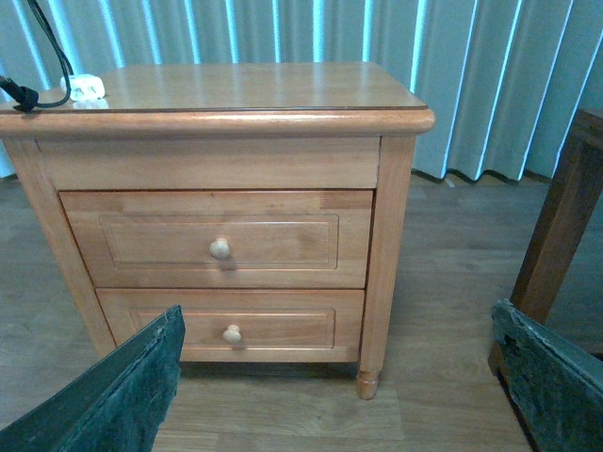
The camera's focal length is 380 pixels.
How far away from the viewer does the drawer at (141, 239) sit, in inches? About 18.7 in.
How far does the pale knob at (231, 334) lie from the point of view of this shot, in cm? 53.8 cm or so.
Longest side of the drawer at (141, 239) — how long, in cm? Maybe 37.0 cm.
